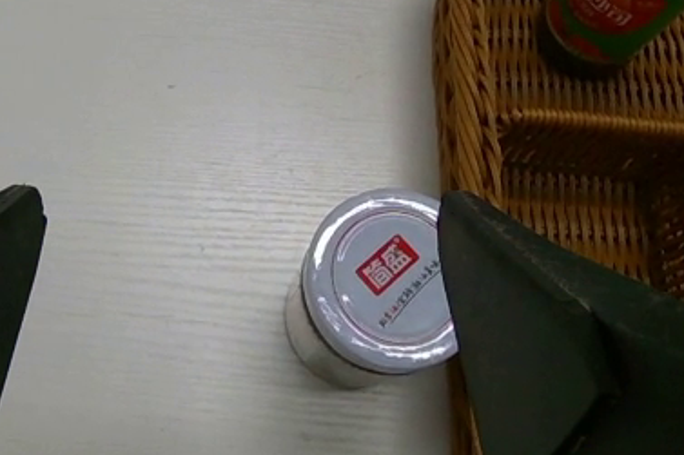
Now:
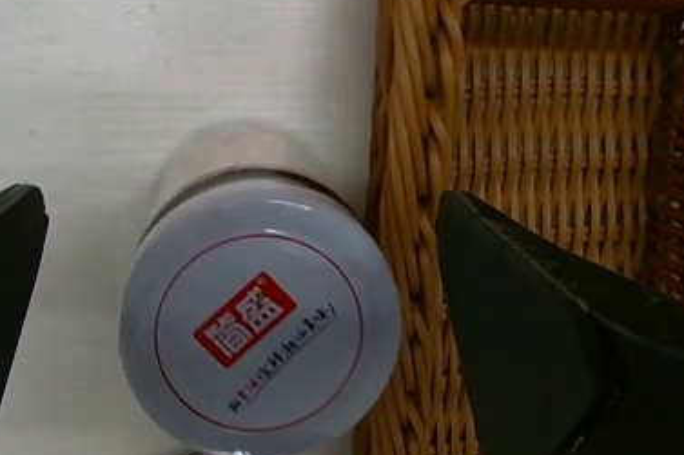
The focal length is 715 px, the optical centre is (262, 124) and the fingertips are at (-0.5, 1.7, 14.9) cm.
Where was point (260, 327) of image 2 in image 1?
[397, 269]
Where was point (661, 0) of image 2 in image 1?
[618, 135]
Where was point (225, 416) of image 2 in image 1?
[378, 329]
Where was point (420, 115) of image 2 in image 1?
[480, 192]
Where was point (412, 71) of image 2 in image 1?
[472, 165]
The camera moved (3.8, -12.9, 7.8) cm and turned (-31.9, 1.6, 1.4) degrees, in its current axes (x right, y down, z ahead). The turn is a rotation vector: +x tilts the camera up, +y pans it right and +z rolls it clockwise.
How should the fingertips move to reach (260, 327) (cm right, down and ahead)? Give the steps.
Same point in image 1: (397, 269)
Lens distortion: small
Corrected for the turn = (397, 269) rotated by (31.9, -1.6, -1.4) degrees = (380, -145)
Disparity in y = -145 − 327 = -472 px
Pixels from centre = -145 − 124 = -269 px
Depth = (focal length × move down − pixels from centre × move ahead) ÷ disparity = (715 × (-12.9) − (-269) × 7.8) ÷ (-472) = (-9223.5 − (-2098.2)) ÷ (-472) = -7125.3 ÷ (-472) = 15.1 cm
Right of the camera = (x − centre x) × depth ÷ focal length = (260 − 262) × 15.1 ÷ 715 = 0.0 cm
Down from the camera = (y − centre y) × depth ÷ focal length = (327 − 124) × 15.1 ÷ 715 = 4.3 cm
Offset = (right, down, depth) − fingertips = (0.0, 4.3, 15.1) − (-0.5, 1.7, 14.9) = (0.5, 2.6, 0.2) cm
Between the fingers? maybe
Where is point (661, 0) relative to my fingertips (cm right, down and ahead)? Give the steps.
Same point in image 1: (618, 135)
Lens distortion: small
Corrected for the turn = (618, 135) rotated by (31.9, -1.6, -1.4) degrees = (645, -313)
Disparity in y = -313 − 0 = -313 px
Pixels from centre = -313 − 124 = -437 px
Depth = (focal length × move down − pixels from centre × move ahead) ÷ disparity = (715 × (-12.9) − (-437) × 7.8) ÷ (-313) = (-9223.5 − (-3408.6)) ÷ (-313) = -5814.9 ÷ (-313) = 18.6 cm
Right of the camera = (x − centre x) × depth ÷ focal length = (661 − 262) × 18.6 ÷ 715 = 10.4 cm
Down from the camera = (y − centre y) × depth ÷ focal length = (0 − 124) × 18.6 ÷ 715 = -3.2 cm
Offset = (right, down, depth) − fingertips = (10.4, -3.2, 18.6) − (-0.5, 1.7, 14.9) = (10.9, -4.9, 3.7) cm
Between the fingers? no
